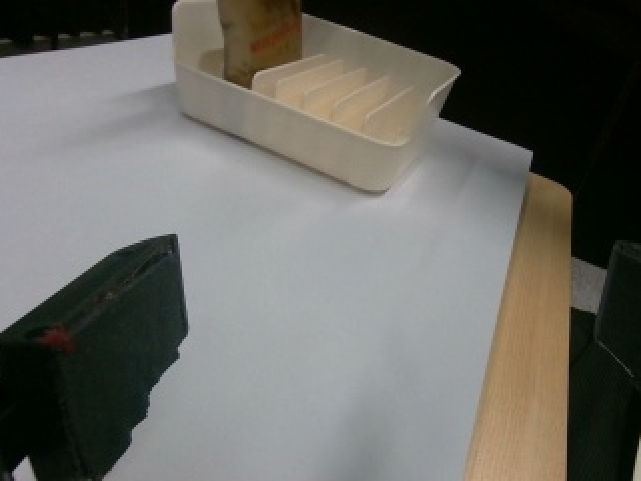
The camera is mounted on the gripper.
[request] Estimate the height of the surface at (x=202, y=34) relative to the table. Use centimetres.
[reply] Its height is 6.5 centimeters.
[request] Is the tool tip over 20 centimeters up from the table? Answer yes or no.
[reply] no
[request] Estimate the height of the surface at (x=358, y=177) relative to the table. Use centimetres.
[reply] Its height is 1.5 centimeters.
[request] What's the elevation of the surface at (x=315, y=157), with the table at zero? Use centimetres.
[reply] Its height is 1.7 centimeters.
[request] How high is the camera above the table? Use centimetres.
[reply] The camera is at 17.9 centimeters.
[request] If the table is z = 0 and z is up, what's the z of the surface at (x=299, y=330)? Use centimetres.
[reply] Its height is 0.0 centimeters.
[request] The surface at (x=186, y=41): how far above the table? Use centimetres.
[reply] It's 6.2 centimeters up.
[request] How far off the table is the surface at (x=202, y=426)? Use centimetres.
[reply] It's 0.0 centimeters up.
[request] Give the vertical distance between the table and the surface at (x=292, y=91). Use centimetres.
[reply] Its height is 5.5 centimeters.
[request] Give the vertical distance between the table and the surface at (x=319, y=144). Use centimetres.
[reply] It's 3.1 centimeters up.
